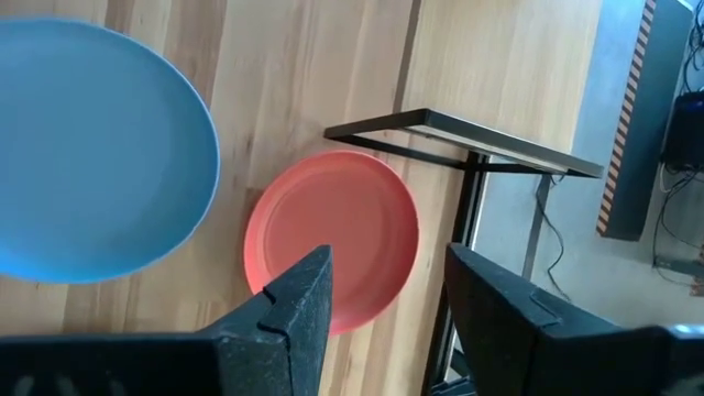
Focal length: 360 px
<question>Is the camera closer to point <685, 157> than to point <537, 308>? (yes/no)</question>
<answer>No</answer>
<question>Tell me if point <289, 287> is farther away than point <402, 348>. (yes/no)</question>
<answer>No</answer>
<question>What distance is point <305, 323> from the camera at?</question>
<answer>Approx. 6.7 cm</answer>
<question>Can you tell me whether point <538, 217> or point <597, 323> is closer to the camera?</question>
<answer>Point <597, 323></answer>
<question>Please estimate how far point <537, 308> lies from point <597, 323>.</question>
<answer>Approx. 1.0 cm</answer>
